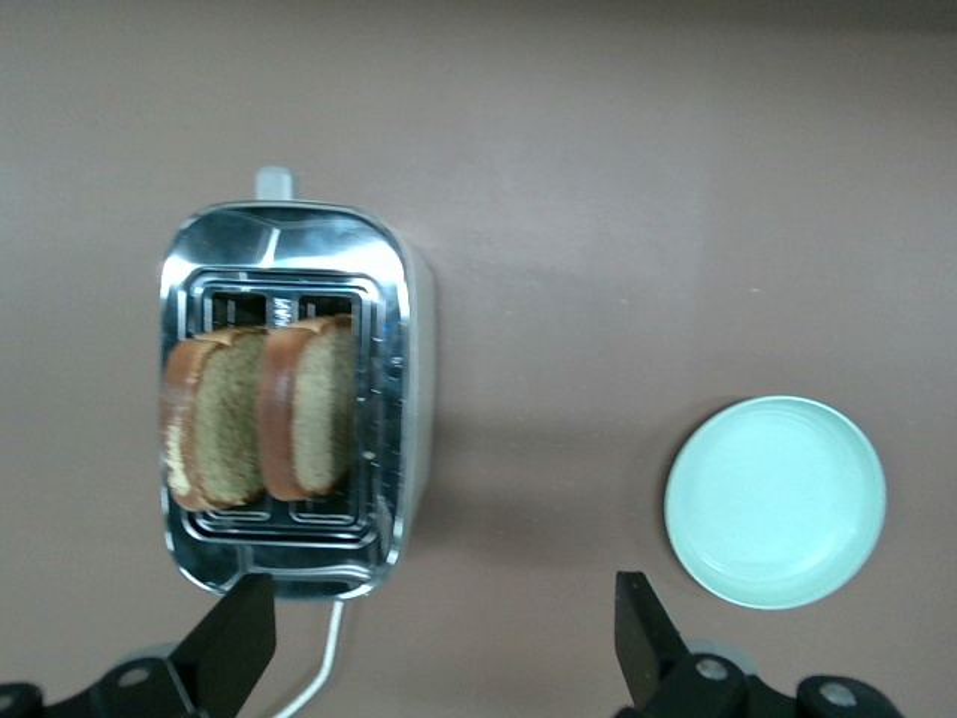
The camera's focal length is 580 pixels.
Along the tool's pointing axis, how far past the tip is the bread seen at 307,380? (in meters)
About 0.16 m
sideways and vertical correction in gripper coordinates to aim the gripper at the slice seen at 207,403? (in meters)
Left 0.14 m, up 0.03 m
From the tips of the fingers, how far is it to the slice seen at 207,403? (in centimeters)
About 21 cm
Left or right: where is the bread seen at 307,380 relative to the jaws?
Left
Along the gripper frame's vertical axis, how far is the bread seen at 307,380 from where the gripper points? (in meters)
Up 0.04 m
